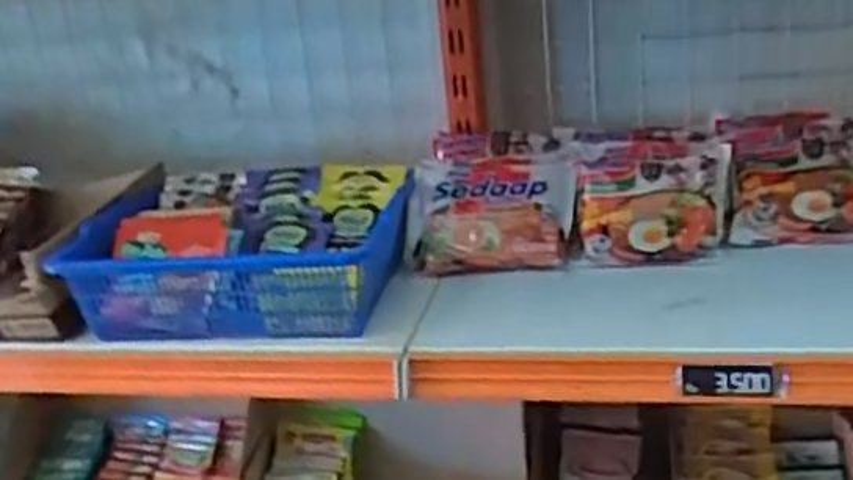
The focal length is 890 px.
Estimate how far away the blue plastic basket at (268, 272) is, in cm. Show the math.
Edge pixels: (46, 260), (400, 255)
Physical size ≈ 34.6 cm
Size in pixels = √((400 − 46)² + (260 − 255)²) = 354 px
Depth = focal length × physical size ÷ size in pixels = 890 × 34.6 ÷ 354 = 87.0 cm
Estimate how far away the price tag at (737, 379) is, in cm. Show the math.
Edge pixels: (680, 380), (782, 380)
Physical size ≈ 7.7 cm
Size in pixels = 782 − 680 = 102 px
Depth = focal length × physical size ÷ size in pixels = 890 × 7.7 ÷ 102 = 67.2 cm
